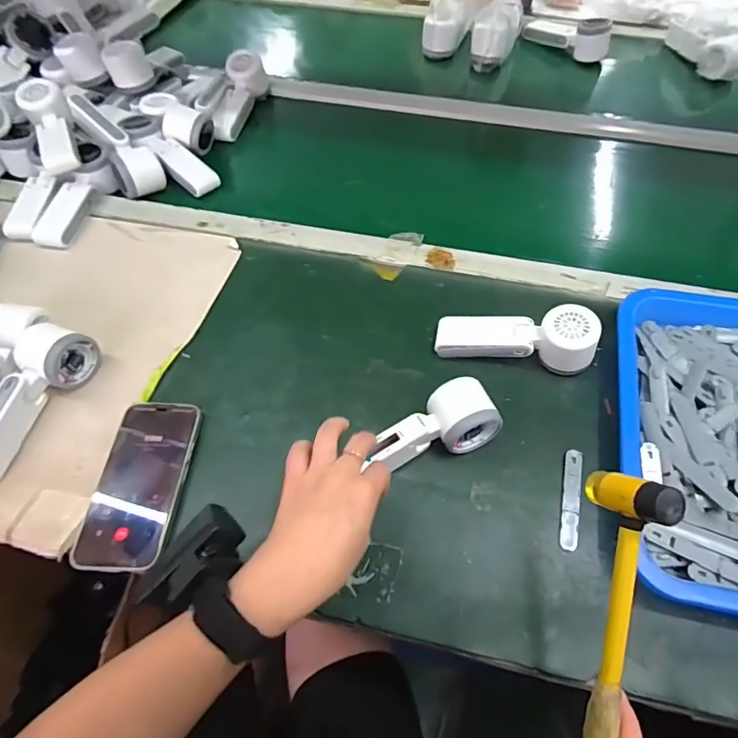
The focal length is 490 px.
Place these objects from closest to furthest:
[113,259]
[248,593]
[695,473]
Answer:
1. [248,593]
2. [695,473]
3. [113,259]

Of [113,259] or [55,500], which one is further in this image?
[113,259]

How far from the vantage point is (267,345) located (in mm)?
567

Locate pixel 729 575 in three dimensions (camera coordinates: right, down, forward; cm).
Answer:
(28.9, 16.6, 36.7)

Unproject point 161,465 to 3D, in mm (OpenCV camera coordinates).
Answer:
(-198, 94, 493)

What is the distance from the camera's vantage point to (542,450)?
0.472 metres

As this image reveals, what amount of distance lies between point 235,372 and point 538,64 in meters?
0.863

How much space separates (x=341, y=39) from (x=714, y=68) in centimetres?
98.4

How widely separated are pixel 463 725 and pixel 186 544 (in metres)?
0.858

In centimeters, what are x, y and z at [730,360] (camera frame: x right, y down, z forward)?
(36.8, -0.9, 47.2)

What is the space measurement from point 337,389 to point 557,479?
0.241 metres

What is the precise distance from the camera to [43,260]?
2.220 feet

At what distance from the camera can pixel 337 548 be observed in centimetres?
32.6

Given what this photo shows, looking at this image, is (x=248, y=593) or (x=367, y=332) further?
(x=367, y=332)

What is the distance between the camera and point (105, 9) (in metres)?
0.997

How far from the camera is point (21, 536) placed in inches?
18.56

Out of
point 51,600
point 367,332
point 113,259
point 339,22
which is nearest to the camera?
point 367,332

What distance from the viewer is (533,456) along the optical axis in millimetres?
469

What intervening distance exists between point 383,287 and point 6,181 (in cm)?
60.0

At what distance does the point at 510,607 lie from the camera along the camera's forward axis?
1.323 feet

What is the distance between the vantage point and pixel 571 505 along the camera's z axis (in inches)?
17.16

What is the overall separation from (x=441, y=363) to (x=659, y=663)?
0.329m

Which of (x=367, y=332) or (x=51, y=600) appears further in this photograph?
(x=51, y=600)
